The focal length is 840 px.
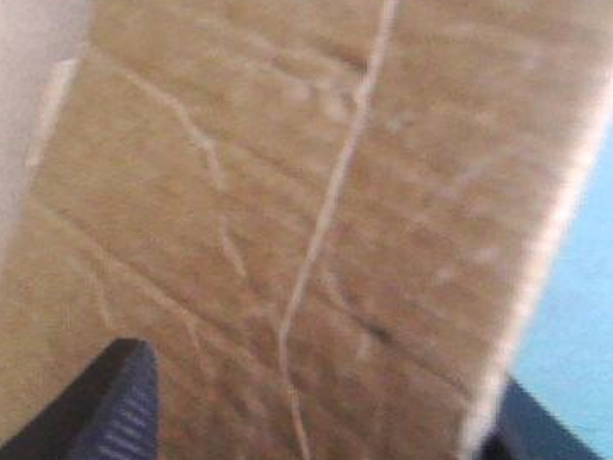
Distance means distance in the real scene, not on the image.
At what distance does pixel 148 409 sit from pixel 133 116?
52mm

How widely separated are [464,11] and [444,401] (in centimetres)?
4.7

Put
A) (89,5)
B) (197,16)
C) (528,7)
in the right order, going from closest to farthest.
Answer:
(528,7)
(197,16)
(89,5)

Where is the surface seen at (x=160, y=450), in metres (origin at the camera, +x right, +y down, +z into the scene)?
(-0.024, 0.036, 0.139)

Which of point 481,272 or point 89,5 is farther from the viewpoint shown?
point 89,5

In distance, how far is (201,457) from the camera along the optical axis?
0.133m

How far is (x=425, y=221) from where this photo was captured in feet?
0.338

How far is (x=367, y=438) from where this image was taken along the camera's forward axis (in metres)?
0.111

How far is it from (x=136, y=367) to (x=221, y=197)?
0.031m

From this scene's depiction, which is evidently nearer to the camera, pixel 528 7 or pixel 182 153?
pixel 528 7

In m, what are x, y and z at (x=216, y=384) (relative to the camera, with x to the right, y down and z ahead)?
(-0.014, 0.023, 0.129)

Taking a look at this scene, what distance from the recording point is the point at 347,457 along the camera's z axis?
0.113 m

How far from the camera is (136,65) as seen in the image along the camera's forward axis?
0.459 feet

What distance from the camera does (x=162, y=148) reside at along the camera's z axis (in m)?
0.136

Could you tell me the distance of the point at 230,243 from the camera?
12.6 cm

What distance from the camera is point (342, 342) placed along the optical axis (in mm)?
113

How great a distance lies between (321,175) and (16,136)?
0.346 ft

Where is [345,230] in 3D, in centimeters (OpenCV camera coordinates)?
(0.5, 0.0, 11.1)

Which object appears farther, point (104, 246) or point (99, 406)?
point (104, 246)

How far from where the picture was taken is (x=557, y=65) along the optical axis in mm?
91

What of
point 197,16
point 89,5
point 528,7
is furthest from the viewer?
point 89,5

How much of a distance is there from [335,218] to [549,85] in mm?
34

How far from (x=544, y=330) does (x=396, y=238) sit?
0.119m
